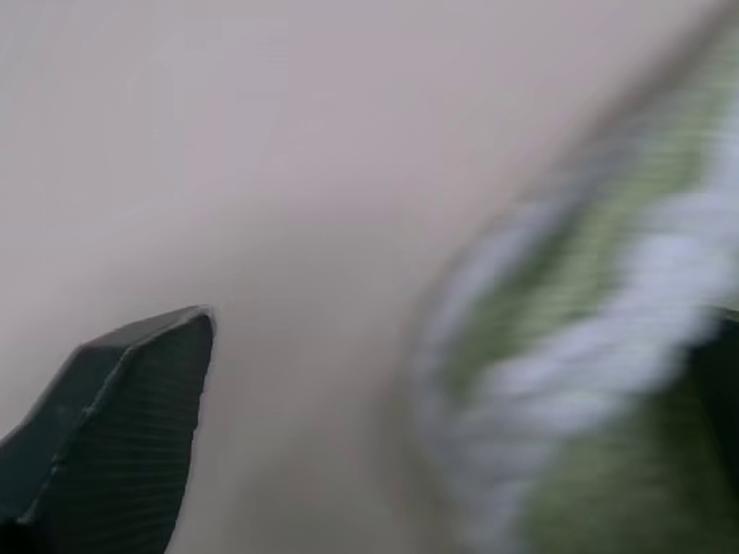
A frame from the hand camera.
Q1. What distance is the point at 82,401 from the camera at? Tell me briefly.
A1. The point at 82,401 has a depth from the camera of 6.6 centimeters.

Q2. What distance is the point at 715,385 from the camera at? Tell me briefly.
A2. The point at 715,385 has a depth from the camera of 8.3 centimeters.

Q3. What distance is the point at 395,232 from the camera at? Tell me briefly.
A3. The point at 395,232 has a depth from the camera of 12.8 centimeters.

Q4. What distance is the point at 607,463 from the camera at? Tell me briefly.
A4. The point at 607,463 has a depth from the camera of 8.9 centimeters.

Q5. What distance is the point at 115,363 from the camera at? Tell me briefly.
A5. The point at 115,363 has a depth from the camera of 7.2 centimeters.

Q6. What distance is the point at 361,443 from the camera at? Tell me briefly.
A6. The point at 361,443 has a depth from the camera of 10.6 centimeters.

